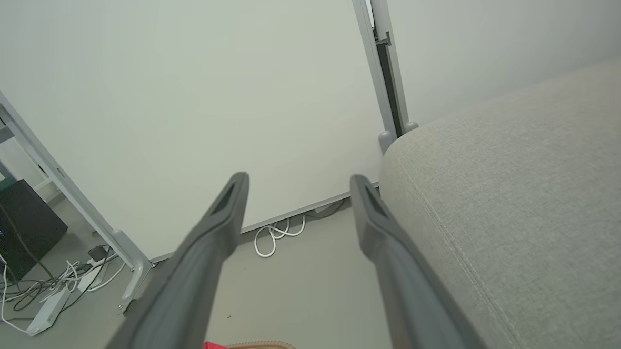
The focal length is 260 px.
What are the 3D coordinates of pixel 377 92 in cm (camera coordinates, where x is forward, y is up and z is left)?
(70.5, 22.5, -18.1)

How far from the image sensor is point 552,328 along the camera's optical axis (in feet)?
0.579

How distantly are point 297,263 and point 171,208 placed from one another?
1.493 feet

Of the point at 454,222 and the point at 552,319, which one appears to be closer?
the point at 552,319

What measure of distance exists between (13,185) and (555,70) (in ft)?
9.412

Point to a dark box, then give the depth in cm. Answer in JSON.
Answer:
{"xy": [34, 222], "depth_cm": 163.2}

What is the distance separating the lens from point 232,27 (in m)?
0.598

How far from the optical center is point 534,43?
669mm

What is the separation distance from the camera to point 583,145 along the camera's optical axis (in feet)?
0.900

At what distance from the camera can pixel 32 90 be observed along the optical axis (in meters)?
0.618

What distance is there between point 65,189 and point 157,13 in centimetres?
63.4

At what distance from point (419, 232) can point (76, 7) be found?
33.89 inches

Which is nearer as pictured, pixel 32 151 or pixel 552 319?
pixel 552 319

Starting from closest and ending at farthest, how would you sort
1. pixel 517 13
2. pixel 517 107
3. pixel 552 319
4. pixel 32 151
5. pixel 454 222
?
pixel 552 319, pixel 454 222, pixel 517 107, pixel 517 13, pixel 32 151

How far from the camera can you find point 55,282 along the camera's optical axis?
1.172m

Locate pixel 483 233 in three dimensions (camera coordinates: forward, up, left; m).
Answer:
(0.254, -0.058, -0.169)

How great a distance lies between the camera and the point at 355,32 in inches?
24.74

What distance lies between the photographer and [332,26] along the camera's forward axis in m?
0.617
